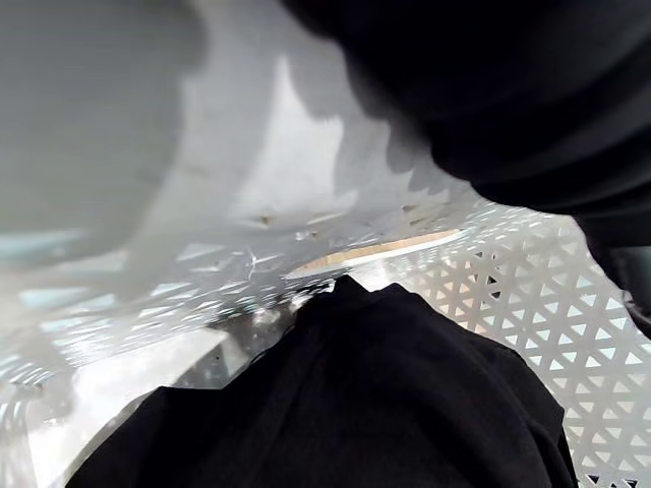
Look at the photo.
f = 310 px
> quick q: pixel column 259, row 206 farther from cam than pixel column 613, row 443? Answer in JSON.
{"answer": false}
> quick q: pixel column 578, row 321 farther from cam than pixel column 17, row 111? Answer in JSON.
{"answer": true}
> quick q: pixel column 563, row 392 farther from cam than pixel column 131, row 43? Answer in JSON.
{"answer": true}
